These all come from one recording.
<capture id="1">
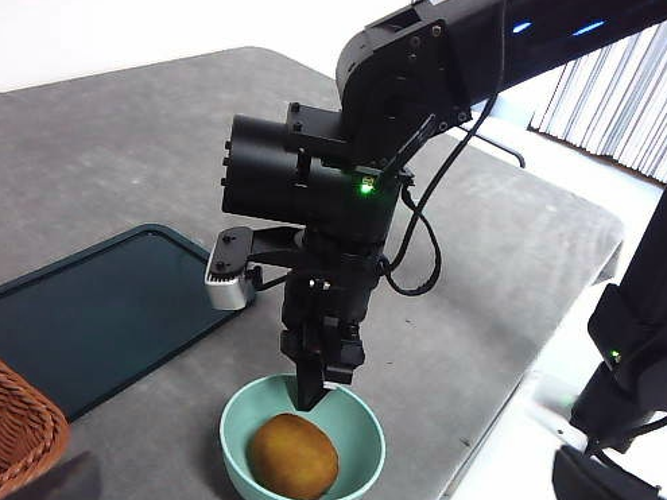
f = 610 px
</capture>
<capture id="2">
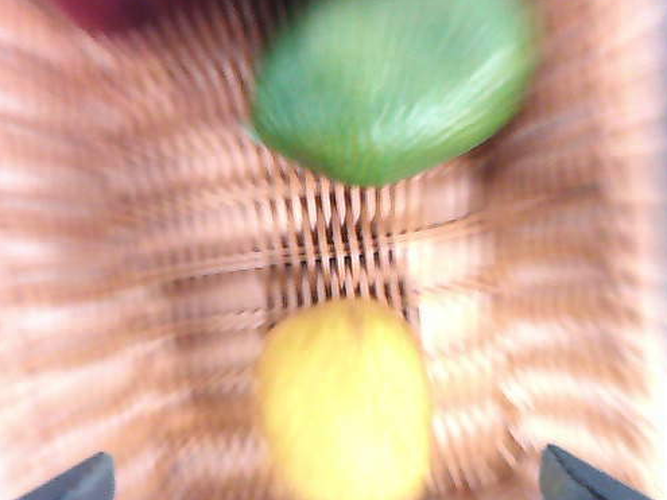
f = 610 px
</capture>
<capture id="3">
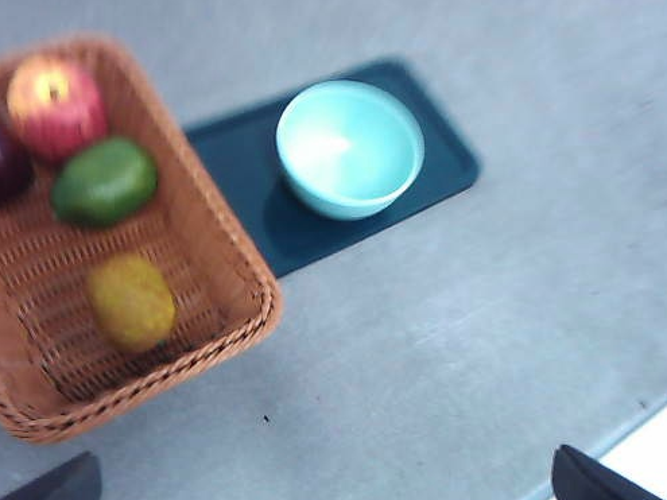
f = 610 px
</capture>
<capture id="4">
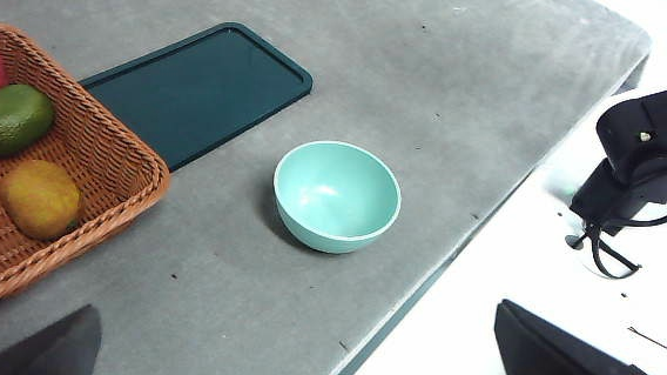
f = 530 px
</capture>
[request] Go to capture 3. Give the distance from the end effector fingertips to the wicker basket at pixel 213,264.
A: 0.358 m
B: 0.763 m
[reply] A
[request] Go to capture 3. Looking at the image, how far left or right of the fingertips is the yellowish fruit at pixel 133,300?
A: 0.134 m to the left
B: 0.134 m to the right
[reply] A
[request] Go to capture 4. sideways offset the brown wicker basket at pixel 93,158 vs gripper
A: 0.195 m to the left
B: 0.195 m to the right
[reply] A
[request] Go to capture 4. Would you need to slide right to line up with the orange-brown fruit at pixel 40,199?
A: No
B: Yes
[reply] A
